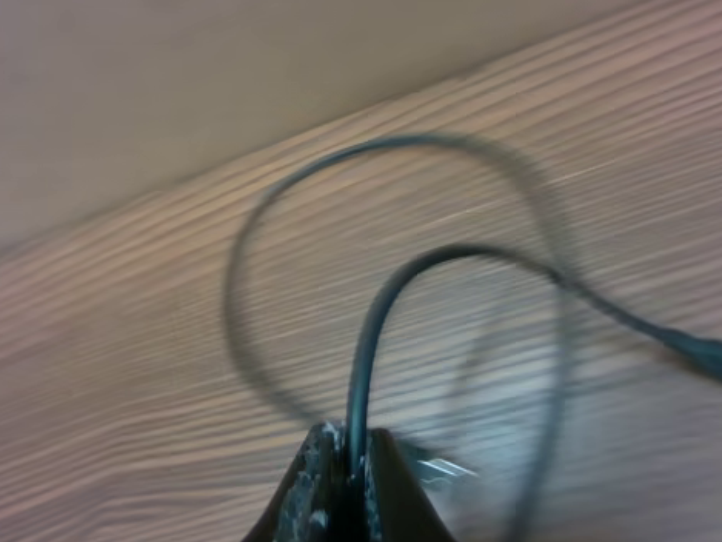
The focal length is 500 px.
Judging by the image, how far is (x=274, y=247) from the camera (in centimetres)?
25.1

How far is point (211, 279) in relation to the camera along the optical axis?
255 mm

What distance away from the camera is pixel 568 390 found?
0.181 metres

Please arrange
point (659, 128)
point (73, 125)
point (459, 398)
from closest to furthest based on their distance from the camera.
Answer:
point (459, 398), point (659, 128), point (73, 125)

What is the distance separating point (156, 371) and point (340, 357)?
0.095 metres

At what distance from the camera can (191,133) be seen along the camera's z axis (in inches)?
10.48

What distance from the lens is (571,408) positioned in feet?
0.586

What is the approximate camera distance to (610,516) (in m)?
0.161

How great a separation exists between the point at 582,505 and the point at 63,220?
30.8cm

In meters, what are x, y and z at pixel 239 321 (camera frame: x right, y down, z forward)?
(-0.058, 0.024, 0.239)

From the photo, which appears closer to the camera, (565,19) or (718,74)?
(718,74)

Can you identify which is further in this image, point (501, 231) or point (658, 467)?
point (501, 231)

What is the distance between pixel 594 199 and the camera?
210 millimetres

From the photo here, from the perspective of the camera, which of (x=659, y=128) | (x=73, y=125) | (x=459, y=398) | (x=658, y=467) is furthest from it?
(x=73, y=125)

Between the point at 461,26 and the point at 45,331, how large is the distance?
274 mm

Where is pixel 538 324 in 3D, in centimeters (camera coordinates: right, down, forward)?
(6.9, 2.1, 19.5)

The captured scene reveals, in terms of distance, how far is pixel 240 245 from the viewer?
25.8 cm

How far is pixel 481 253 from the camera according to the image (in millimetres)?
215

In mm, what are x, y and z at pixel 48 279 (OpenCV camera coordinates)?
(-184, 5, 294)

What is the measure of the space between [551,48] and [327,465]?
24.9cm

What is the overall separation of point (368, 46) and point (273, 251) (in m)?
0.111

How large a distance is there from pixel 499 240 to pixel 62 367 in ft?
0.755

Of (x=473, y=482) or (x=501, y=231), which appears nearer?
(x=473, y=482)
